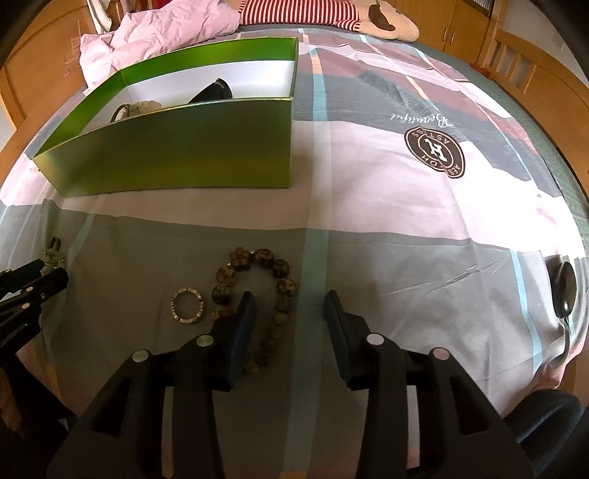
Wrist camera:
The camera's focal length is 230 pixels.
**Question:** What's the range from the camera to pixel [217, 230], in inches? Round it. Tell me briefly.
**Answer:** Looking through the camera, pixel [217, 230] is about 6 inches away.

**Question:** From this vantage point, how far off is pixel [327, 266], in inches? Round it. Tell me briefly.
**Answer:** The camera sees pixel [327, 266] at a depth of 5 inches.

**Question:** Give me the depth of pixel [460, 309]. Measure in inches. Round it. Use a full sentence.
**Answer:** From the look of it, pixel [460, 309] is 5 inches from the camera.

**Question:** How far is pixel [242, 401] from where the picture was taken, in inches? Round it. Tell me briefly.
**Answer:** The picture puts pixel [242, 401] at a depth of 4 inches.

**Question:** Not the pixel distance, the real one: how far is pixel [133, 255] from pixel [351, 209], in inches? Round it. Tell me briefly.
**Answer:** Straight-line distance, pixel [133, 255] to pixel [351, 209]: 6 inches.

